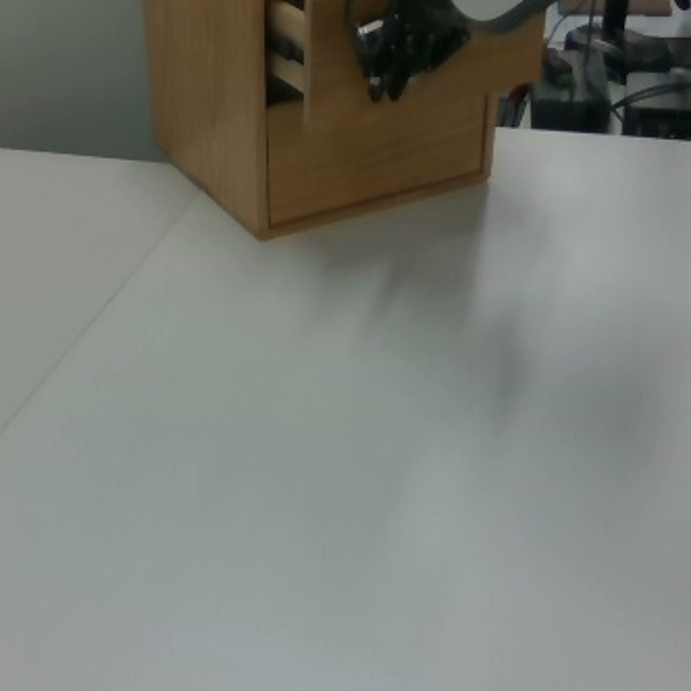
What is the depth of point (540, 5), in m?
1.07
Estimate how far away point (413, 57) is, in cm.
134.9
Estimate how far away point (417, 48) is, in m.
1.34
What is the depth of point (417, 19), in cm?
126.8
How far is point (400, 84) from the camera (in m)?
1.38
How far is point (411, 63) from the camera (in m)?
1.36
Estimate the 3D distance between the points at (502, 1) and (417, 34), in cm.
24.5
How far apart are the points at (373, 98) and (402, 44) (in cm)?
9.2
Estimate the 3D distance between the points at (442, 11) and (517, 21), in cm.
17.8
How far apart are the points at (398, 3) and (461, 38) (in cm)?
10.3
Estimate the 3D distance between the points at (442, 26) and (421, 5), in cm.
3.5
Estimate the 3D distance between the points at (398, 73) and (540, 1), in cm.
32.7
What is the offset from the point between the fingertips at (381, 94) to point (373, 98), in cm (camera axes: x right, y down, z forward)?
-1.1, 0.8, -1.1
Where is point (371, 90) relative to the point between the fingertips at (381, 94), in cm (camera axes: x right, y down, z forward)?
-1.5, 0.2, -2.3
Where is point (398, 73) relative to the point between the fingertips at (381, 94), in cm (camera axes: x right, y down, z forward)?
1.5, -1.6, -2.2
